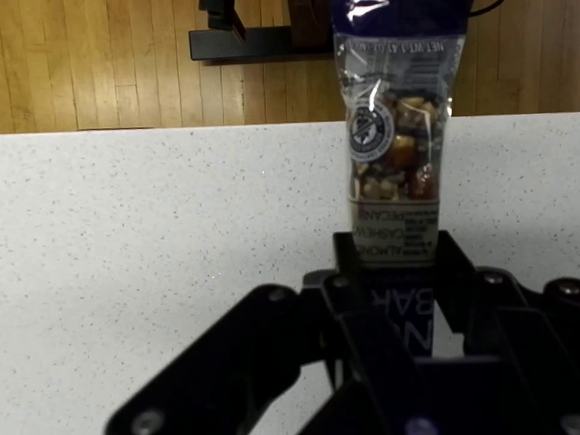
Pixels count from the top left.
[request] How far is the point at (131, 364) located from the point at (242, 284)? Measure in cm. Roughly is fine.
[reply] ~13 cm.
[request] How far is the point at (414, 30) located from the point at (254, 51)? Measure in cm. Roughly is fine.
[reply] ~107 cm.
[request] How far is the point at (509, 210) located from the point at (365, 168)? Measure in cm. Roughly is fine.
[reply] ~30 cm.
[request] How far is the point at (131, 364) from me, looking through this camera? Measure in cm. Roughly is fine.
[reply] ~43 cm.
[request] What distance separates the point at (365, 168) from the camera? Measure in cm. Roughly is fine.
[reply] ~14 cm.
[request] So is the point at (242, 284) further from the camera than 31 cm, would you say?
[reply] Yes.
